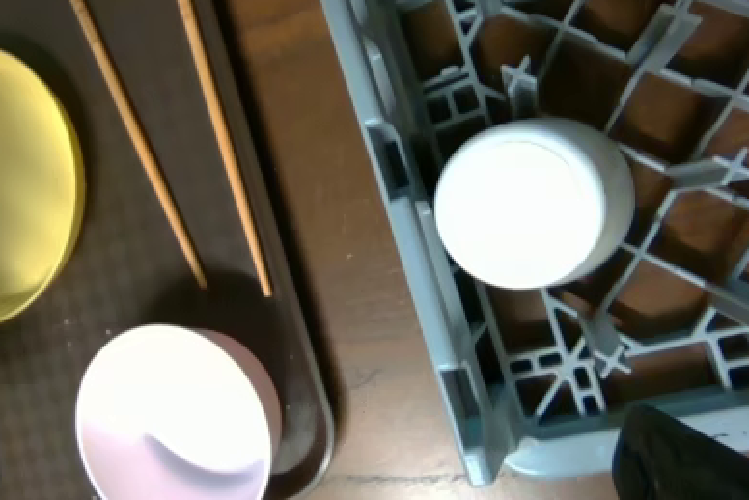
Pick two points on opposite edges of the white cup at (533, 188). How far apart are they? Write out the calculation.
Actual span ≈ 5.8 cm
Opposite edges: (533, 118), (533, 288)
Apparent span = 288 - 118 = 170 px
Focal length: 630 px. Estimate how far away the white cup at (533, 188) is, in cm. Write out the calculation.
Depth = focal length · actual span / apparent span = 630 · 5.8 / 170 = 21.5 cm
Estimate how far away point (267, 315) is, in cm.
35.9
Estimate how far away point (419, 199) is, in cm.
23.5
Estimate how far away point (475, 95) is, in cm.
30.1
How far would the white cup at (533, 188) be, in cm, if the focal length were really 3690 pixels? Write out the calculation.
Depth = focal length · actual span / apparent span = 3690 · 5.8 / 170 = 125.9 cm
